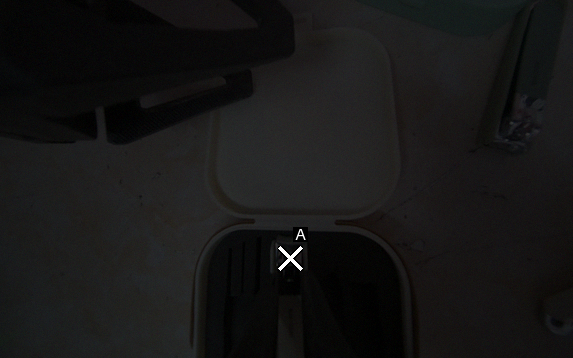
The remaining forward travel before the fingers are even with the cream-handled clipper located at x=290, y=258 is 1.2 cm.
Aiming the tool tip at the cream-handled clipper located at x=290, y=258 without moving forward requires 0.2 cm right and 0.8 cm up.
